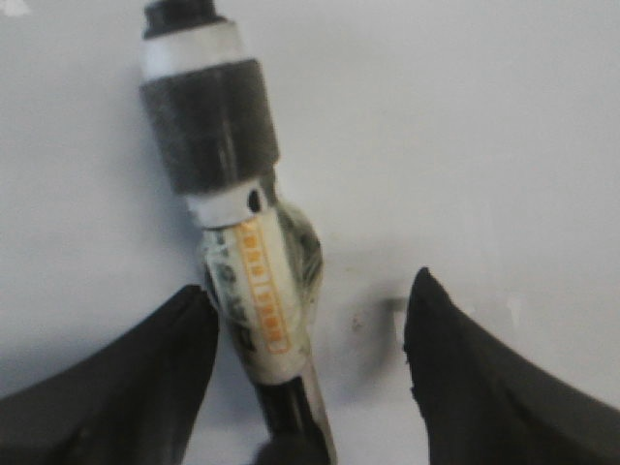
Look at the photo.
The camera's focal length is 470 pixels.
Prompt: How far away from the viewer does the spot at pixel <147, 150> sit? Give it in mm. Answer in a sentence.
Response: From where the picture was taken, the spot at pixel <147, 150> is about 115 mm away.

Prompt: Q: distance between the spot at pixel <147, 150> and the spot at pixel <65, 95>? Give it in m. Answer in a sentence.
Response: The real-world distance between the spot at pixel <147, 150> and the spot at pixel <65, 95> is approximately 0.021 m.

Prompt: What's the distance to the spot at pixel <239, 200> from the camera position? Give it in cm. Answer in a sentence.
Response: From the viewpoint of this photo, the spot at pixel <239, 200> is 9.2 cm away.

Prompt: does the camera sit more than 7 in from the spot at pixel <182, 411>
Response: Nope.

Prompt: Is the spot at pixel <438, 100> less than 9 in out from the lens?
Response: Yep.

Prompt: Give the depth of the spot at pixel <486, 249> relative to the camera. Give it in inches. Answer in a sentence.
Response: The spot at pixel <486, 249> sits 5.2 in from the camera.

